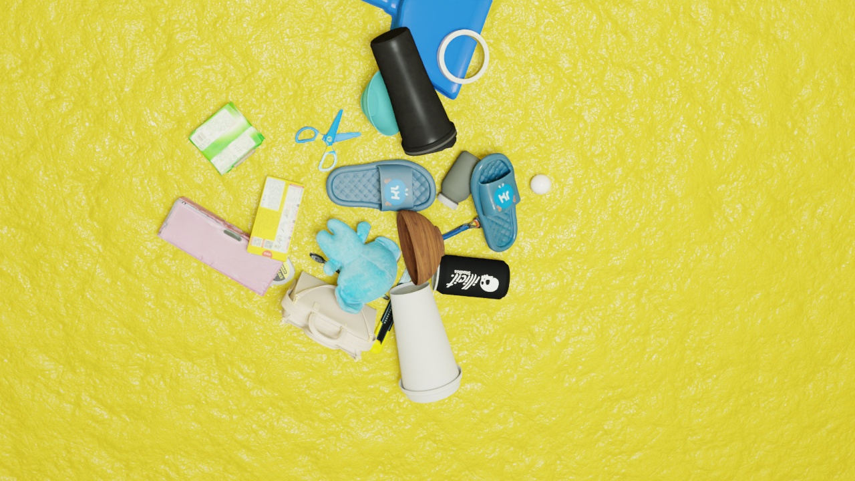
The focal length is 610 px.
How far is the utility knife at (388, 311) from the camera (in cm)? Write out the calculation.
Opposite edges: (407, 269), (373, 352)
Actual size across the view ~ 18.5 cm
Size in the image = sqrt((407 - 373)**2 + (352 - 269)**2) = 90 px
Depth = focal length * actual size / size in the image = 610 * 18.5 / 90 = 125.4 cm
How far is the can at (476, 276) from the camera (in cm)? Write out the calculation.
Opposite edges: (433, 276), (509, 285)
Actual size across the view ~ 15.3 cm
Size in the image = sqrt((509 - 433)**2 + (285 - 276)**2) = 77 px
Depth = focal length * actual size / size in the image = 610 * 15.3 / 77 = 121.2 cm
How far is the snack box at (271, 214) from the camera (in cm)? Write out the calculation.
Opposite edges: (285, 180), (265, 256)
Actual size across the view ~ 15.0 cm
Size in the image = sqrt((285 - 265)**2 + (256 - 180)**2) = 79 px
Depth = focal length * actual size / size in the image = 610 * 15.0 / 79 = 115.8 cm
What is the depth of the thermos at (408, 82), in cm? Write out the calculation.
Opposite edges: (392, 29), (433, 153)
Actual size across the view ~ 23.2 cm
Size in the image = sqrt((433 - 392)**2 + (153 - 29)**2) = 131 px
Depth = focal length * actual size / size in the image = 610 * 23.2 / 131 = 108.0 cm
